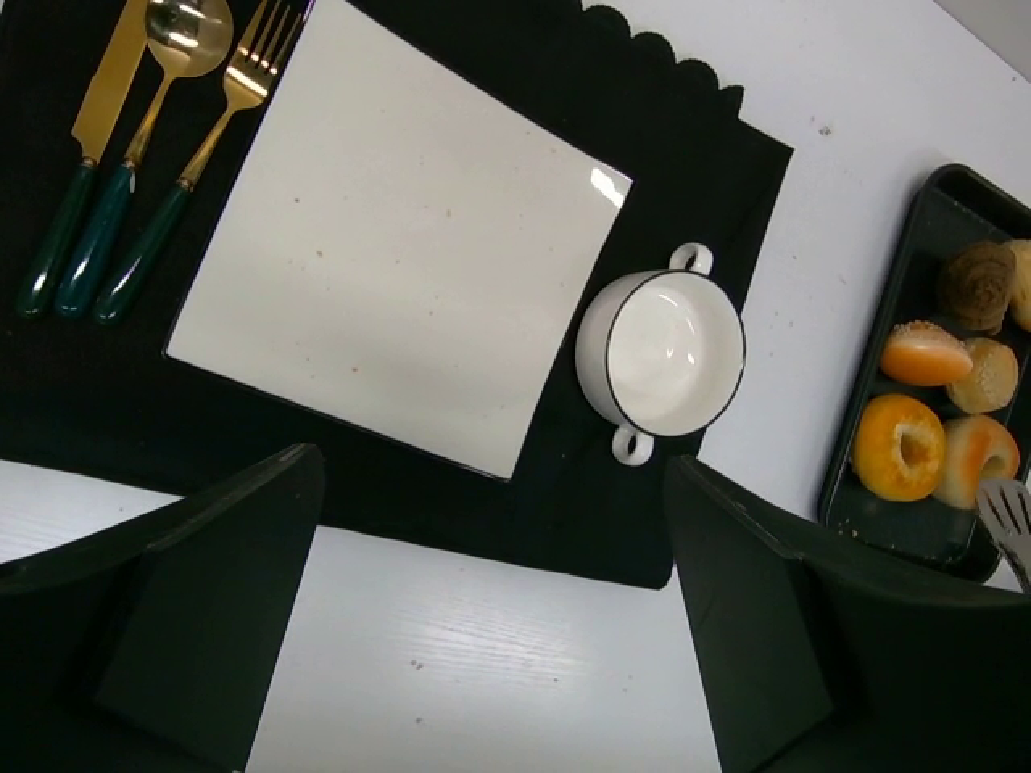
When pixel columns are numbered from the left, which object has the smaller column index, the doughnut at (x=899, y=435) or the white cup? -> the white cup
If the white cup were packed so it is in the same image column as the doughnut, would that mean pushing it right? -> yes
